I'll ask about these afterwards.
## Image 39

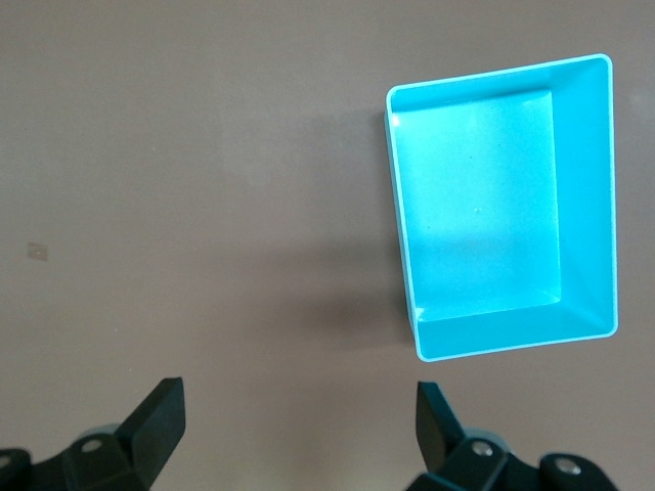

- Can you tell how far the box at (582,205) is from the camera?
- The box at (582,205) sits about 48.7 cm away.
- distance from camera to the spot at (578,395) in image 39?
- Maybe 58.9 cm.
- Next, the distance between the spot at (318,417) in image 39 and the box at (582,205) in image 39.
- About 47.0 cm apart.
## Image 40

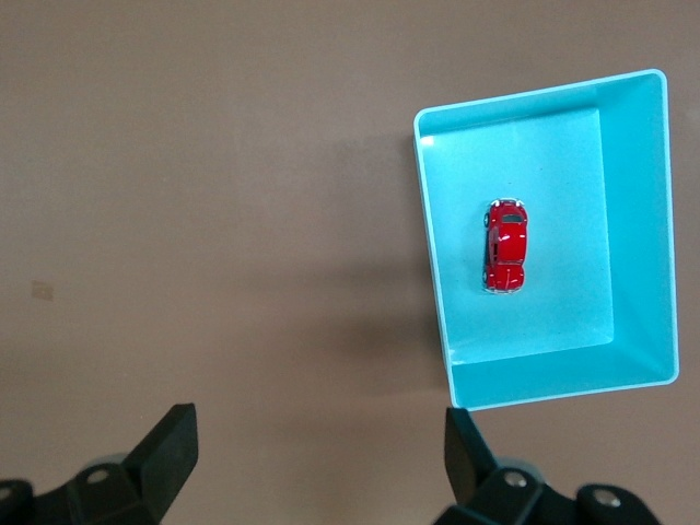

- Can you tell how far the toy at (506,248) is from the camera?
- Roughly 49.0 cm from the viewpoint.
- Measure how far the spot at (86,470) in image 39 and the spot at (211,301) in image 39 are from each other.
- About 49.0 cm.
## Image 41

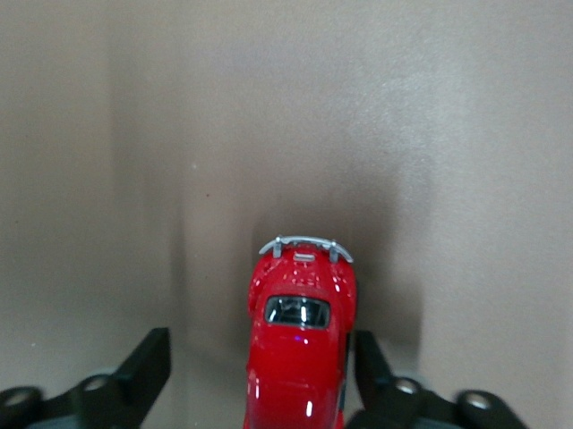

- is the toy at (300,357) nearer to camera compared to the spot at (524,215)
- Yes.
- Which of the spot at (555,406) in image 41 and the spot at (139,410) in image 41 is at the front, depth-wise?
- The closer one is the spot at (139,410) in image 41.
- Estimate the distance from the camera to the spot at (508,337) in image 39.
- Maybe 49.4 cm.
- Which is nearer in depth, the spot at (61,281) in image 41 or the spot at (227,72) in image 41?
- Closer: the spot at (227,72) in image 41
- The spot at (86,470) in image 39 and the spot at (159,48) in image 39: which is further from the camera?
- The spot at (159,48) in image 39, it's more distant.
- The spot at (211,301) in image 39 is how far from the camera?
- Maybe 57.3 cm.
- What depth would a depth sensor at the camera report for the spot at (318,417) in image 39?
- Looks like 60.2 cm.
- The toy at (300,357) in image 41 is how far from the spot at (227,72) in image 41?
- My estimate is 12.2 cm.
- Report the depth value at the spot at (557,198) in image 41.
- It's 14.1 cm away.
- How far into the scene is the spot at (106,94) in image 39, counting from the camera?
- Maybe 52.6 cm.
